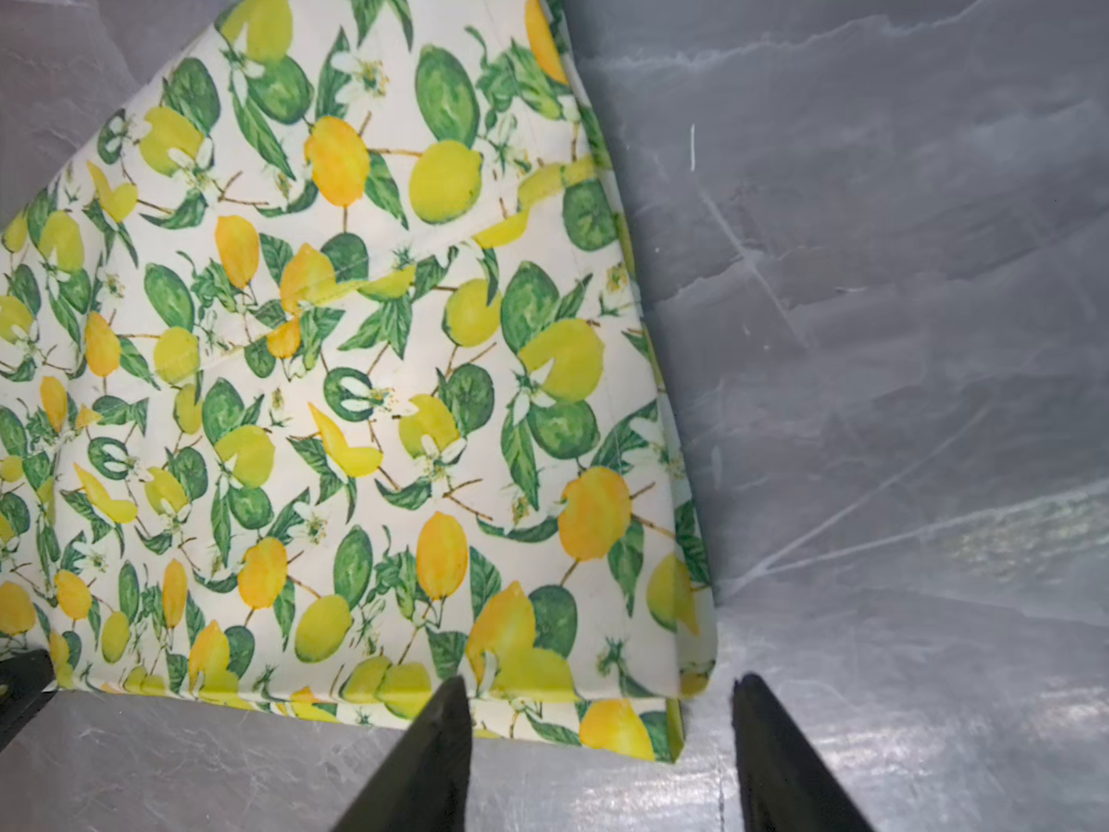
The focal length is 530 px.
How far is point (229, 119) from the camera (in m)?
0.178
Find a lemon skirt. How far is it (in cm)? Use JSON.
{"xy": [283, 379], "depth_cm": 19.2}
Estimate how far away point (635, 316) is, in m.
0.141
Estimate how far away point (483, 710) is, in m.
0.152
